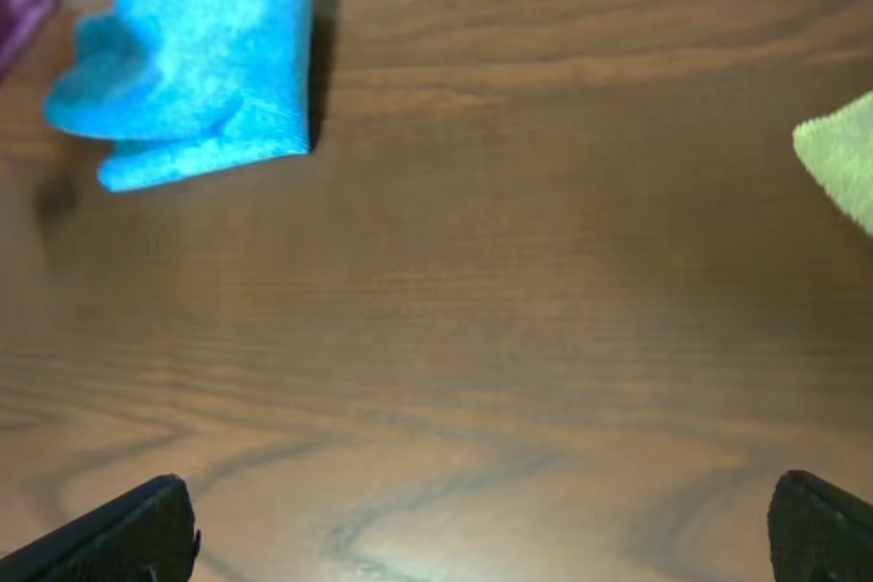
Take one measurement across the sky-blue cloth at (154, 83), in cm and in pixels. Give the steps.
Physical size ≈ 14.9 cm
Opposite edges: (46, 105), (308, 53)
Size in pixels = √((308 − 46)² + (105 − 53)²) = 267 px
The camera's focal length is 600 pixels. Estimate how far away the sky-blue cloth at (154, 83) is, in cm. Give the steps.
Depth = focal length × physical size / size in pixels = 600 × 14.9 / 267 = 33.5 cm
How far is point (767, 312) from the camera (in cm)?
24.6
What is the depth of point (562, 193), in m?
0.29
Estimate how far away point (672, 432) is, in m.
0.24
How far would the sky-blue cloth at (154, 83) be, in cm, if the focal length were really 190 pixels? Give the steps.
Depth = focal length × physical size / size in pixels = 190 × 14.9 / 267 = 10.6 cm
